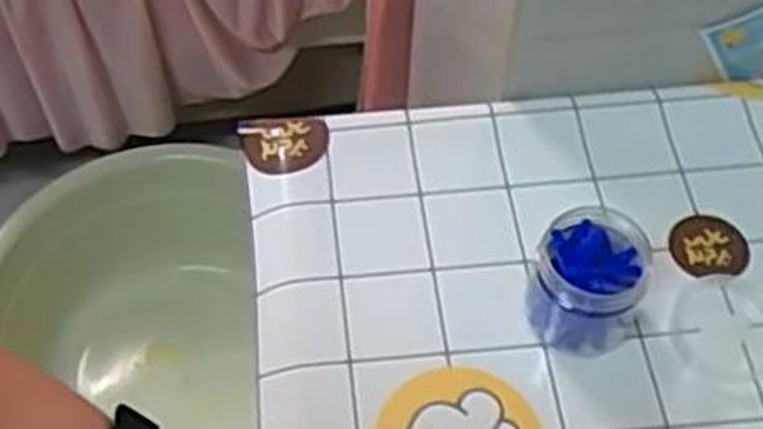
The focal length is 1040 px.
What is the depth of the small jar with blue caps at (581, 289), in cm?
50.4
